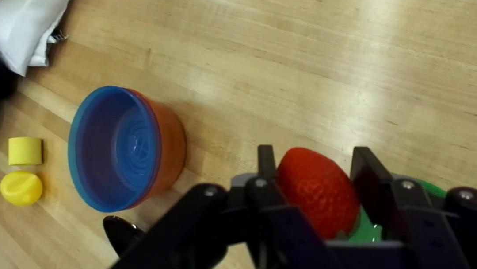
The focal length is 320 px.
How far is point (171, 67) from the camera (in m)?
0.354
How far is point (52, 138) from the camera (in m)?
0.455
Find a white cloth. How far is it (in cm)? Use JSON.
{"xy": [28, 22], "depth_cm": 42.2}
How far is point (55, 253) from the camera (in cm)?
44.0
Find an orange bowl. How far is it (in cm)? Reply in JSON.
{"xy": [173, 144], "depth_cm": 30.9}
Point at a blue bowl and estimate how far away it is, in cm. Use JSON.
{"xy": [75, 150], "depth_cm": 33.5}
